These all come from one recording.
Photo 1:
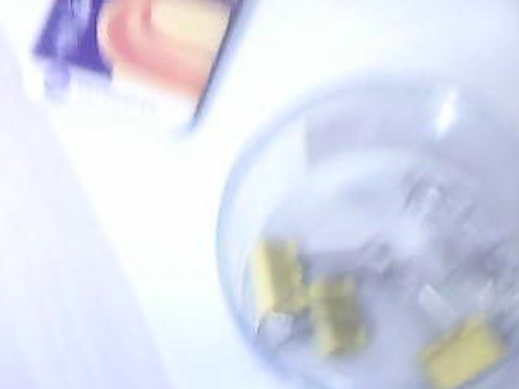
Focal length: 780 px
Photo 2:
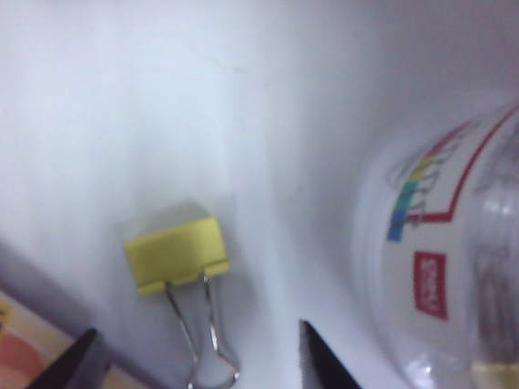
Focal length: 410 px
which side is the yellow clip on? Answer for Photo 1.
right
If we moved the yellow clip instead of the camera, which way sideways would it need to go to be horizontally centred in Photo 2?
right
